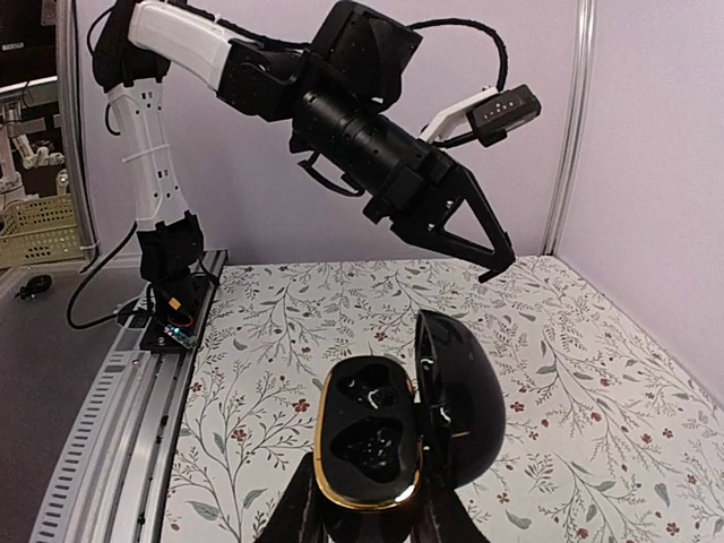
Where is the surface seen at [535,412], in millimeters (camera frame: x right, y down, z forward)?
(201, 167, 399)

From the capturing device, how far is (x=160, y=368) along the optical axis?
1.408 ft

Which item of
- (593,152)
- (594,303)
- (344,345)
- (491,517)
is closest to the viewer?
(491,517)

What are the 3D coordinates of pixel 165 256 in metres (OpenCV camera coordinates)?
(-0.254, -0.017, 0.452)

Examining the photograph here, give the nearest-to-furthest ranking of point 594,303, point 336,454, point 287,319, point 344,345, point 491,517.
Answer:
point 336,454
point 491,517
point 344,345
point 287,319
point 594,303

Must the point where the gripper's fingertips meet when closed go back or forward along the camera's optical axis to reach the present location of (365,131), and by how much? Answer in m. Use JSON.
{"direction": "forward", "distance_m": 0.177}

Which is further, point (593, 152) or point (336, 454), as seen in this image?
point (593, 152)

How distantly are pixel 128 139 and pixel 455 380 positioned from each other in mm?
485

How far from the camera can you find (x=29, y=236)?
2.014 feet

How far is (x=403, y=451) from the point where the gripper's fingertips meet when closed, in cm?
2.5

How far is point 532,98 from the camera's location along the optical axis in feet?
0.76

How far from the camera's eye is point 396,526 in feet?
0.21

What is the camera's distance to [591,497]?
288 mm

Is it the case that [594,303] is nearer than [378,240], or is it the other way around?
[594,303]

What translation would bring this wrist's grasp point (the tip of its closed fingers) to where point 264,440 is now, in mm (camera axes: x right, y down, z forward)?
(-101, 121, 262)

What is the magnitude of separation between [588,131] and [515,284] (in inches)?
14.95

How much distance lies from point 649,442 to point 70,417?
2.221 ft

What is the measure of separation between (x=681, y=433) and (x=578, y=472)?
182mm

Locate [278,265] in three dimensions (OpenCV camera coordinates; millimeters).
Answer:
(-155, -7, 698)

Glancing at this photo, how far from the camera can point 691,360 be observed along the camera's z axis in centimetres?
45.6

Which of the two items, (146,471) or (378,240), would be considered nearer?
(146,471)

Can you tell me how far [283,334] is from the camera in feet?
1.70

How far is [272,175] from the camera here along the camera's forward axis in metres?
0.69

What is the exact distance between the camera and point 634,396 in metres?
0.41

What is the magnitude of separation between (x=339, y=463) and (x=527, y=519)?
1.044 feet

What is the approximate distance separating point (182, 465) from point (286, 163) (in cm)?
53.7

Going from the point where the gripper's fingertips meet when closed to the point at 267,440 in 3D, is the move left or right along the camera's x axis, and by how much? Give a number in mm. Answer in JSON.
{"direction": "left", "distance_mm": 98}
